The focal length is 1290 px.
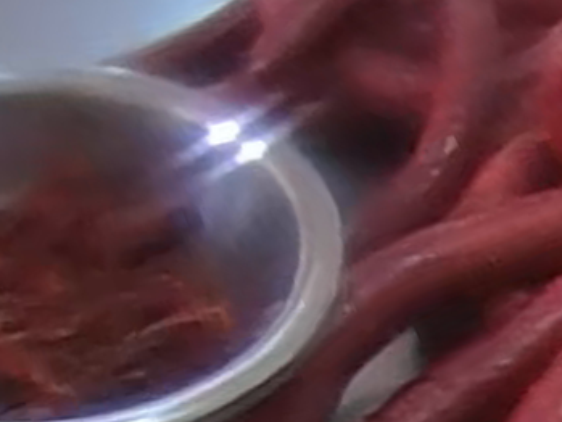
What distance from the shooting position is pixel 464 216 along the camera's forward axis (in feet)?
2.301

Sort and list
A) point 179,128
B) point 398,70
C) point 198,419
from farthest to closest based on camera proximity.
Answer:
point 398,70 > point 179,128 > point 198,419

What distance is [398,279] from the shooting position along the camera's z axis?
690 mm

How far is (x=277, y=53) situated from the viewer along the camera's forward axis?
847 millimetres

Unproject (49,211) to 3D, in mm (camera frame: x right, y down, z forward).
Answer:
(-131, 0, 733)

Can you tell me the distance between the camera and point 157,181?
73.3 centimetres

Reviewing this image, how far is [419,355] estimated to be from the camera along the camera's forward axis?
711 mm

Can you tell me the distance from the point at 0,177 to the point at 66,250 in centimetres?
5.9

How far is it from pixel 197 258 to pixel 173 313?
5.0 cm

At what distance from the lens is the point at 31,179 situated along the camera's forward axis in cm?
73.4

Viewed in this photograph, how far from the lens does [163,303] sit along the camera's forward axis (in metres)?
0.698

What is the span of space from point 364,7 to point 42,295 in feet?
1.017

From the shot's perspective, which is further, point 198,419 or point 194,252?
point 194,252

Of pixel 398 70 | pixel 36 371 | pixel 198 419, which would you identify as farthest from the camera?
pixel 398 70

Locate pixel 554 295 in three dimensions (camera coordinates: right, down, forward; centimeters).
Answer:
(14.1, 4.3, 66.0)

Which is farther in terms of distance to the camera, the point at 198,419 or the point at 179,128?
the point at 179,128

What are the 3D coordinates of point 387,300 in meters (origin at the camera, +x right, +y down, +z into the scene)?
(0.057, 0.048, 0.691)

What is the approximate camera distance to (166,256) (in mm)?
730

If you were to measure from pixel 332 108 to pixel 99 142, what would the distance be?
8.01 inches

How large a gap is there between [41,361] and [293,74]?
0.986 feet

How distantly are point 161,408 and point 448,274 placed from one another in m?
0.222

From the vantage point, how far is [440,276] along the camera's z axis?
0.704 meters
